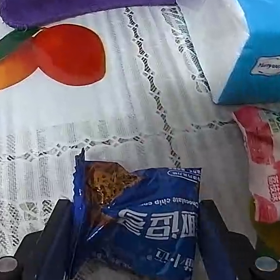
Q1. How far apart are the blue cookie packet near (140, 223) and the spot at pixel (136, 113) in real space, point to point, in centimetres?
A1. ~6.2 centimetres

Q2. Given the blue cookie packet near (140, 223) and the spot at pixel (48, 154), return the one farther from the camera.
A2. The spot at pixel (48, 154)

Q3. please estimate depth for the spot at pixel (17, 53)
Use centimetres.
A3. ~16.2 centimetres

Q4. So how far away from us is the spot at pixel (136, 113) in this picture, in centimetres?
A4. ~15.3 centimetres

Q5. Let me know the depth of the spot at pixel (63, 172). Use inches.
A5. ~5.3 inches

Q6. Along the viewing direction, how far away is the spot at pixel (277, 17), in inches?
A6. ~4.7 inches

